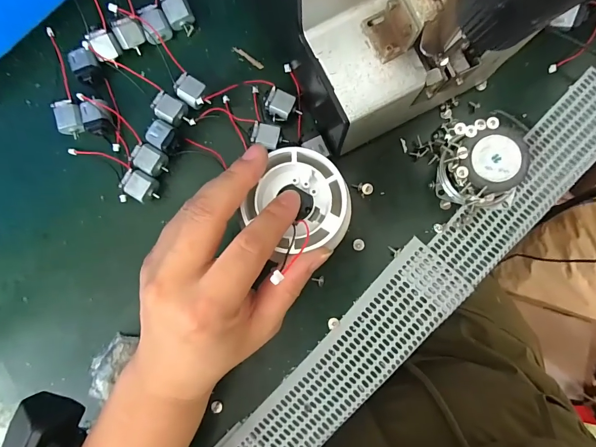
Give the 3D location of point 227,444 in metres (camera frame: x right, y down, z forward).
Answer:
(-0.051, 0.159, 0.256)

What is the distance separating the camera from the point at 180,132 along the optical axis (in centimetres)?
27.0

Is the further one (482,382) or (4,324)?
(482,382)

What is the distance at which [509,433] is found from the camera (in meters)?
0.278

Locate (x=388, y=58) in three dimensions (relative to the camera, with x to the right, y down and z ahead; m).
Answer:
(0.048, -0.087, 0.187)

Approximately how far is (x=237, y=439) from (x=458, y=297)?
188mm

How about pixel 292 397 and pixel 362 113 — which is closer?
pixel 362 113

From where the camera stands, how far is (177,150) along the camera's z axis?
10.37 inches

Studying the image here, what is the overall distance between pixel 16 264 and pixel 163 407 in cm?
18.3

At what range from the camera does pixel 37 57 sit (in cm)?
27.7

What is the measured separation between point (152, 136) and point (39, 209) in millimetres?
113

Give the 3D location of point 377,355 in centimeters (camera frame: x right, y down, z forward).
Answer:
(5.8, 9.5, 25.5)

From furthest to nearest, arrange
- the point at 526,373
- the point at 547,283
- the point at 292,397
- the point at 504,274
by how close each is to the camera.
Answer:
the point at 504,274 → the point at 547,283 → the point at 526,373 → the point at 292,397

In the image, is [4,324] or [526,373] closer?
[4,324]

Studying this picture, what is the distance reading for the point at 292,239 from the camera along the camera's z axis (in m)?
0.183

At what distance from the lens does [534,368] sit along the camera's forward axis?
0.373 m

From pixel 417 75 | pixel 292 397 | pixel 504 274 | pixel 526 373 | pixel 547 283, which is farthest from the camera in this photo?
pixel 504 274

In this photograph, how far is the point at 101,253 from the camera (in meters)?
0.276

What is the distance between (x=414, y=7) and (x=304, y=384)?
9.47 inches

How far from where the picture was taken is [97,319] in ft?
0.889

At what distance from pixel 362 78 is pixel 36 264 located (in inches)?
10.86

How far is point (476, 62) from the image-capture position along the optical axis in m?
0.196

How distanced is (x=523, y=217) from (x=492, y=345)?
17.8 centimetres
